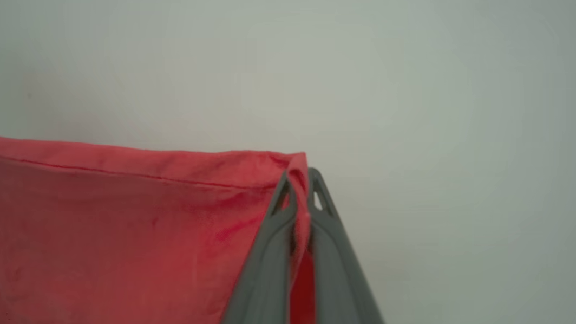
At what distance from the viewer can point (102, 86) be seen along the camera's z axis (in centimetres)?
27.7

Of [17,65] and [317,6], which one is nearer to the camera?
[317,6]

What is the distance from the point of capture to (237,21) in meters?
0.224

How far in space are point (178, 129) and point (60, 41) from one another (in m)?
0.156

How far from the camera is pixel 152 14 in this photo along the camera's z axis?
0.787ft

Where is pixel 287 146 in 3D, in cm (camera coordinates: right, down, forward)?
(-0.1, -1.5, 24.8)

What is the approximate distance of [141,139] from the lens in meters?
0.285

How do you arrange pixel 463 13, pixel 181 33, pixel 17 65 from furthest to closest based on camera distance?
pixel 17 65, pixel 181 33, pixel 463 13

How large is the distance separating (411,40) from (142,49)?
24.1 centimetres

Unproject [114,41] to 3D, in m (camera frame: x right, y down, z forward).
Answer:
(-0.168, -0.117, 0.257)

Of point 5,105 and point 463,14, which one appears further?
point 5,105

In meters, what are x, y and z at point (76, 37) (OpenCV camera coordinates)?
(-0.214, -0.126, 0.267)

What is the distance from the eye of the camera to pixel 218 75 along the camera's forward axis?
242mm

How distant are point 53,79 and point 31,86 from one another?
3.9 cm

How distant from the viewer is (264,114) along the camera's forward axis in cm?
24.3

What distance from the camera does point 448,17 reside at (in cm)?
19.8

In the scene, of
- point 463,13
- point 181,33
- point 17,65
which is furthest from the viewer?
point 17,65

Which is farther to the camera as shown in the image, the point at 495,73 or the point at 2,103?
the point at 2,103

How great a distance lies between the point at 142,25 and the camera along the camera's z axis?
0.245 metres

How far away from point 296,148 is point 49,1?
290 millimetres

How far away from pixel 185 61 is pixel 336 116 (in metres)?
0.148

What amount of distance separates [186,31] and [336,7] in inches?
5.22

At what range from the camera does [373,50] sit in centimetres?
20.6
